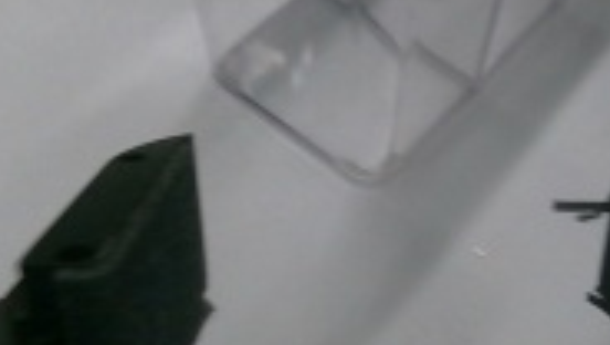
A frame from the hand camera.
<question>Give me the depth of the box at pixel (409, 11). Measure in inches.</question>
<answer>5.7 inches</answer>
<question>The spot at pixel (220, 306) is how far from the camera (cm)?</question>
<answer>16.3 centimetres</answer>
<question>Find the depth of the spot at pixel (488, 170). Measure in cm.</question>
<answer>17.9 centimetres</answer>
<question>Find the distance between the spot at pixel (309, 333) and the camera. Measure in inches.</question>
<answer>6.2 inches</answer>
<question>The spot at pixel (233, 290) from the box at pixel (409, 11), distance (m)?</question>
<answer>0.072 metres</answer>
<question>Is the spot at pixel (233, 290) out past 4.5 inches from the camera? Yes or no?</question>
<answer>yes</answer>
